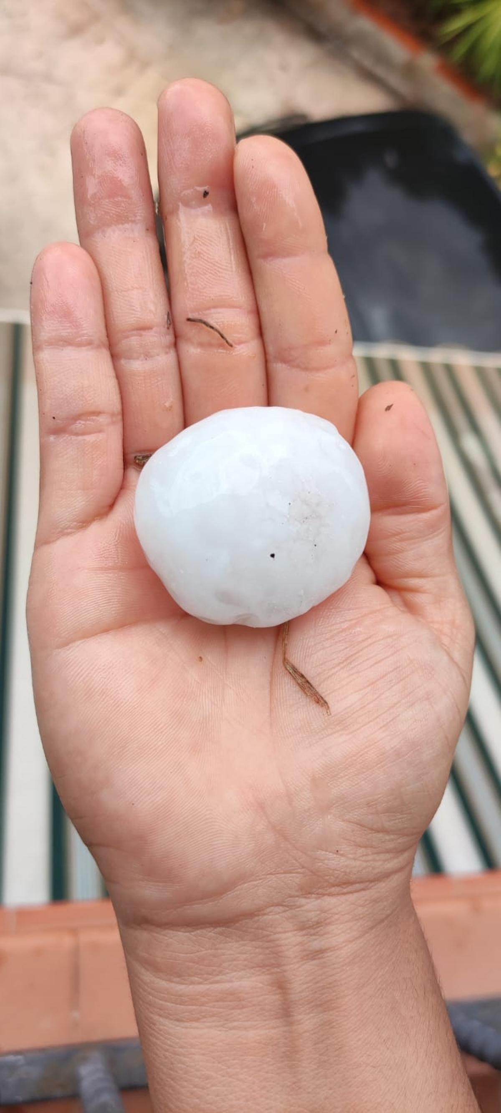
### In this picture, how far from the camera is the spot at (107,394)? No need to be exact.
About 0.25 metres.

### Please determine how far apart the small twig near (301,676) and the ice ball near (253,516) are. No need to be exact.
Approximately 0.04 metres.

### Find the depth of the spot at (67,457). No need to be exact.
Approximately 0.24 metres.

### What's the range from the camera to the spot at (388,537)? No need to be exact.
0.26 metres, roughly.

